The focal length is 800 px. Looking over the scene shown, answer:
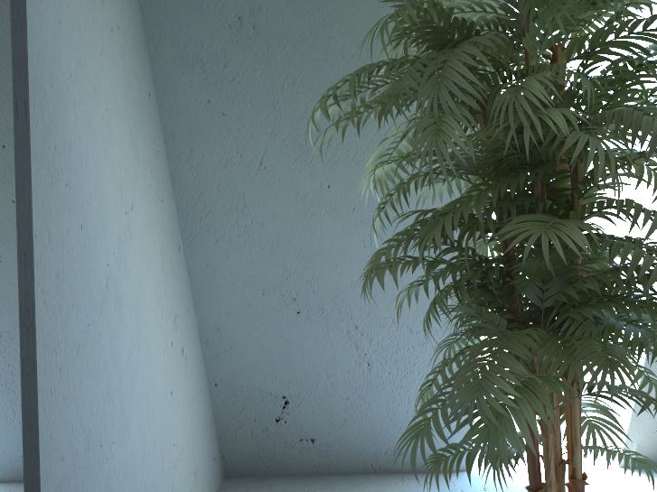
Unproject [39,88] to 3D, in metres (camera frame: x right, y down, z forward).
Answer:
(-0.57, -0.31, 1.56)

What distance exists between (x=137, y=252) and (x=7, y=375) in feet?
2.99

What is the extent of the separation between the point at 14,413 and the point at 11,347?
0.12 meters

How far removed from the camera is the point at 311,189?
111 inches

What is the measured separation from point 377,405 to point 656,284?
121cm

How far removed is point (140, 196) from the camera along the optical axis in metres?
2.34

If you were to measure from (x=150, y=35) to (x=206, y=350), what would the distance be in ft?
4.39

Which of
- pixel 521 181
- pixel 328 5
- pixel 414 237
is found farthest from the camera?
pixel 328 5

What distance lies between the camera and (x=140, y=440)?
223 centimetres

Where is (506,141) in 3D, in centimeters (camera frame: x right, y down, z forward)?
(34, -20, 157)

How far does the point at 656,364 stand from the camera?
3.32 meters

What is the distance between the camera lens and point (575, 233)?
1.43 metres

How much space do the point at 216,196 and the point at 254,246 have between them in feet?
0.83

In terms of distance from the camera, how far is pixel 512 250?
187 cm

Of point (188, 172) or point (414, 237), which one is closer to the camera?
point (414, 237)

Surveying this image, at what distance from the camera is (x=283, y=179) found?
2.79 meters

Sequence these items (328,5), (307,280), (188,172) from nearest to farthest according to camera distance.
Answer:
(328,5) < (188,172) < (307,280)

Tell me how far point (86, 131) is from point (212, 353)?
1587 mm

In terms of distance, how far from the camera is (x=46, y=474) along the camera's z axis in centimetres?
152

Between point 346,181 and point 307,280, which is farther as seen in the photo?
point 307,280

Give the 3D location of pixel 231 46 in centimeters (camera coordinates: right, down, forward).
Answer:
(-30, -63, 250)

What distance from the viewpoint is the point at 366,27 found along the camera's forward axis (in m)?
2.48

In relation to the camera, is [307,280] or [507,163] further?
[307,280]
